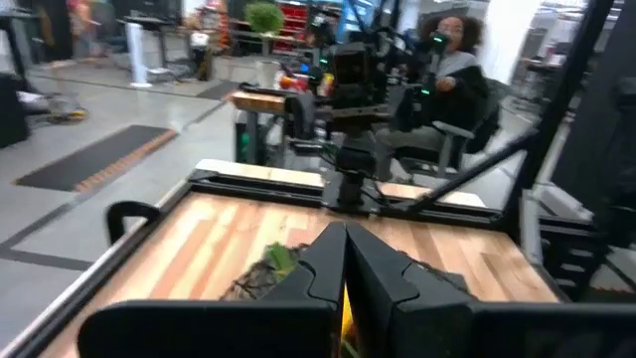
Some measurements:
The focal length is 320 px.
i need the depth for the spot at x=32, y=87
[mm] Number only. 3602
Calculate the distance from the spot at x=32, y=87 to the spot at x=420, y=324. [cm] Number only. 495.0
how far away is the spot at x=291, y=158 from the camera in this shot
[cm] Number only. 275.0
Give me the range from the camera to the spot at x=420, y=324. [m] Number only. 0.048
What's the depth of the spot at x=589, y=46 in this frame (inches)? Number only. 21.6
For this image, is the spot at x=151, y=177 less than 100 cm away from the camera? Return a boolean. false
